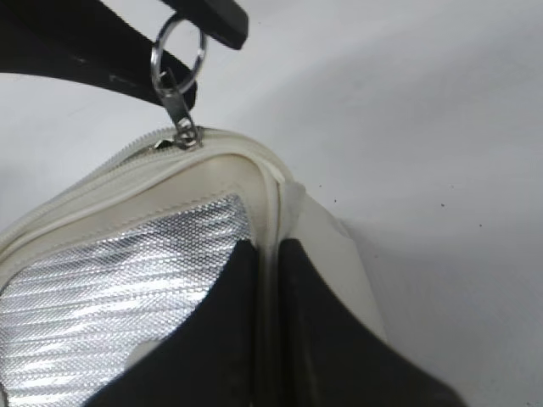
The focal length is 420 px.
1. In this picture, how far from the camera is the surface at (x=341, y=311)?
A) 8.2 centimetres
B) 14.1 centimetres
A)
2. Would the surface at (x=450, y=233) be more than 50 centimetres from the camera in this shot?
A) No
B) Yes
A)
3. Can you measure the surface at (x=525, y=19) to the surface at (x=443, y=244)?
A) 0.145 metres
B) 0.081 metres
A)
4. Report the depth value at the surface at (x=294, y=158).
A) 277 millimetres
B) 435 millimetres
A)
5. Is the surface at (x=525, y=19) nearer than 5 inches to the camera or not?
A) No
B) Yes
A)
